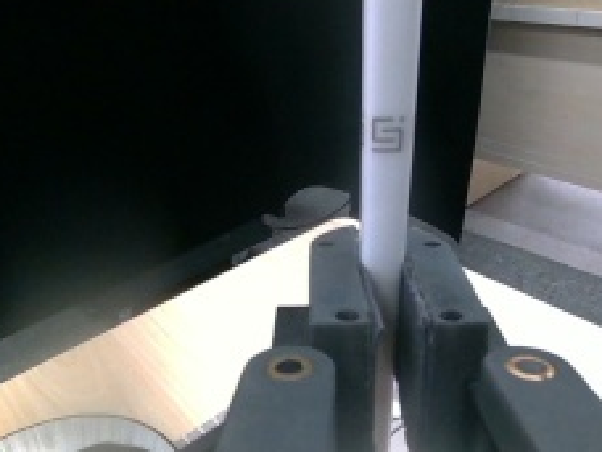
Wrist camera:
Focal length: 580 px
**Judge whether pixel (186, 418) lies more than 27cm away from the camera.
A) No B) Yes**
B)

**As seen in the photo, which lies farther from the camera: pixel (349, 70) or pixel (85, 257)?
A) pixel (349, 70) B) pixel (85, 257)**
A)

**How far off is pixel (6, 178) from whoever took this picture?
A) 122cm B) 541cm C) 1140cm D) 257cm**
A)

